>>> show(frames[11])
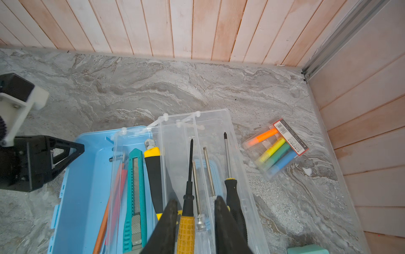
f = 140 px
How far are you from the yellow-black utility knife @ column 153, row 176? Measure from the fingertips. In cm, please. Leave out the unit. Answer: 16.4
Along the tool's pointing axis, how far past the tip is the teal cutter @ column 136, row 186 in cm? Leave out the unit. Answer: 11.0
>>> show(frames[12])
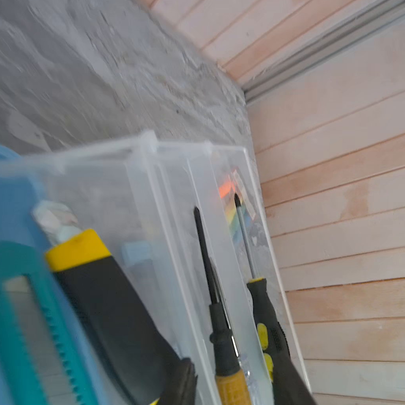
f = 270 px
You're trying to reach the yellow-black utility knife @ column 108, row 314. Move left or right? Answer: left
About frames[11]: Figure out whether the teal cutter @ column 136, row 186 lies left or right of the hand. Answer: left
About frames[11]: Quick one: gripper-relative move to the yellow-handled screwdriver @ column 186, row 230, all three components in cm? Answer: 0.7 left; 10.5 down; 4.2 forward
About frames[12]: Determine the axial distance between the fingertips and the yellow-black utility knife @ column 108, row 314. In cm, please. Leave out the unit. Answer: 5.0
